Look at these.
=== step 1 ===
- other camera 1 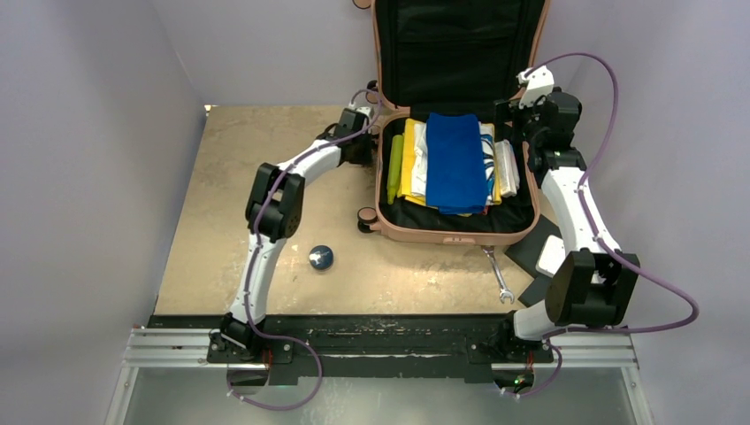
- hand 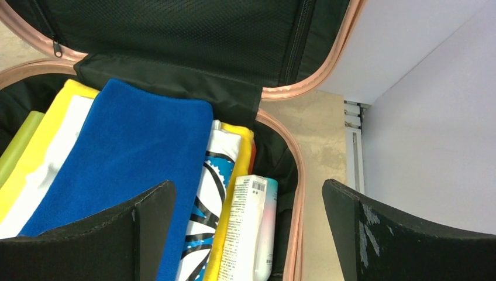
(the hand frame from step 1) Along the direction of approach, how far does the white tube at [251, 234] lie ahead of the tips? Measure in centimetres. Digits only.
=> 6.0
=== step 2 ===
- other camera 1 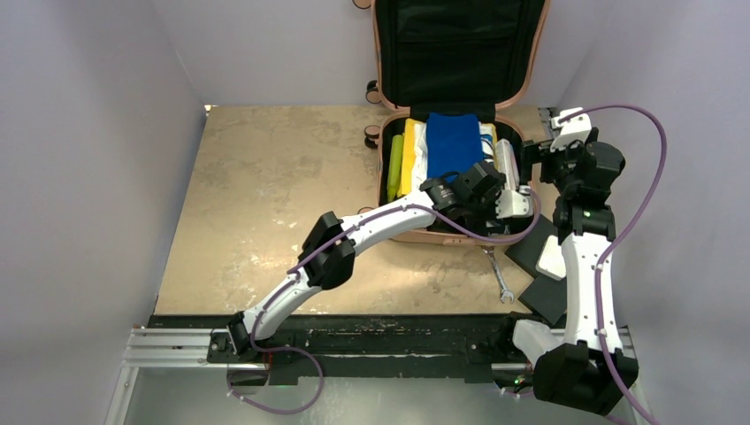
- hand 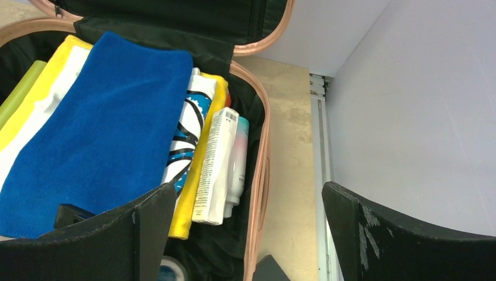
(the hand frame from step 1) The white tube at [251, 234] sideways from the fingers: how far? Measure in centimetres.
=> right 0.2
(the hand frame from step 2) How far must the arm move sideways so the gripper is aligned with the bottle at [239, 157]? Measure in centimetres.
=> left 1.5
